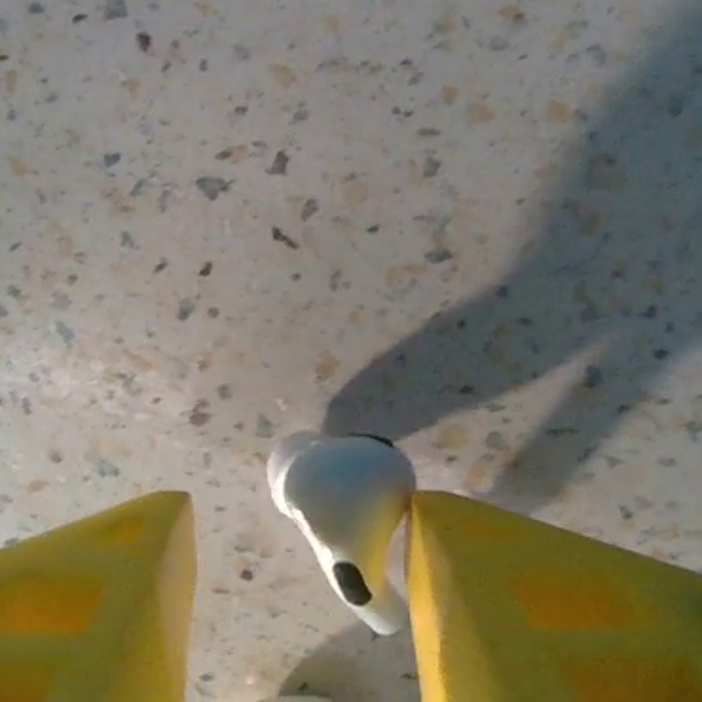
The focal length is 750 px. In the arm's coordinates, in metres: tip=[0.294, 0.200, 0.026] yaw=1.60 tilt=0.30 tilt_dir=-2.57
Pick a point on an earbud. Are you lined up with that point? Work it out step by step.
Earbud: at (344, 509)
Spot straight below the gripper: (303, 517)
Error right in the image ≈ 0.006 m
Error up in the image ≈ 0.002 m
Image right, in the arm's axes = (cos(yaw), sin(yaw)) = (cos(1.60), sin(1.60)) = (-0.029, 1.000)
Image up, in the arm's axes = (-sin(yaw), cos(yaw)) = (-1.000, -0.029)
Move = error right × image right + error up × image up = 0.006 × (-0.029, 1.000) + 0.002 × (-1.000, -0.029) = (-0.002, 0.006) m
Goal = tip + move = (0.294, 0.200) + (-0.002, 0.006) = (0.292, 0.206) m
Length of the move = √((-0.002)² + 0.006²) = 0.006 m
Lined up (within 0.02 m)? 0.006 < 0.02, so yes
